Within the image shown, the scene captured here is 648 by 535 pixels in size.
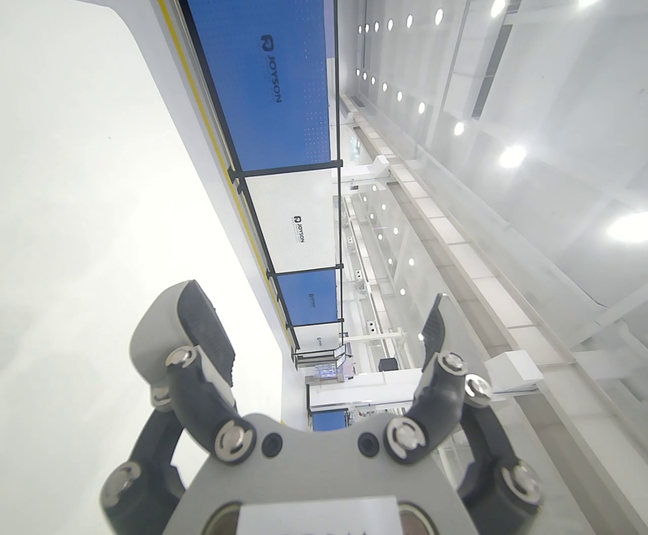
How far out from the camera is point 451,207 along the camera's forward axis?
4.653 meters

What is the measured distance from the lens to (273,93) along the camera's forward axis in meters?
1.562

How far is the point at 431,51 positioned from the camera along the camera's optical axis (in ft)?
13.939

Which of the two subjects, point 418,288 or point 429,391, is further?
point 418,288

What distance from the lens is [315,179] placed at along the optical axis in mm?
1923

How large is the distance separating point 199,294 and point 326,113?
198.2 cm

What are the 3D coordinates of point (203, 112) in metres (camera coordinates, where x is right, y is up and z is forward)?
(-0.814, 1.145, 1.585)

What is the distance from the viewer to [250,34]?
1.384m

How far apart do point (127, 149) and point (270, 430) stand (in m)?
0.302

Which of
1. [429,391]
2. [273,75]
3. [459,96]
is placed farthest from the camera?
[459,96]

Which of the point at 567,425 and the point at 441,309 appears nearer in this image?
the point at 441,309

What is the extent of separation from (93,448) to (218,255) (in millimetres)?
313

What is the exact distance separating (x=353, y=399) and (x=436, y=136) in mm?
5198

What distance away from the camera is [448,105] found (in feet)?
13.567

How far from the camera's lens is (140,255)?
247 millimetres

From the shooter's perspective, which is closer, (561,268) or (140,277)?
(140,277)

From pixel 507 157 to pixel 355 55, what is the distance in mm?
5552

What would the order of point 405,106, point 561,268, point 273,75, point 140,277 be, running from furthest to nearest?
point 405,106
point 561,268
point 273,75
point 140,277

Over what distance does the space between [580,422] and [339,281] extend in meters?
3.010

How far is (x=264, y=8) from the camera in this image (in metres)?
1.325

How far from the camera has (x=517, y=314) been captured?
3405mm

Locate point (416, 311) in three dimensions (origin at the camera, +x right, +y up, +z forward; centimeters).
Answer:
(210.7, -79.1, 483.2)

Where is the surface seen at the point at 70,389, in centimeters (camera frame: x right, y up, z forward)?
(-19.3, -8.8, 17.5)
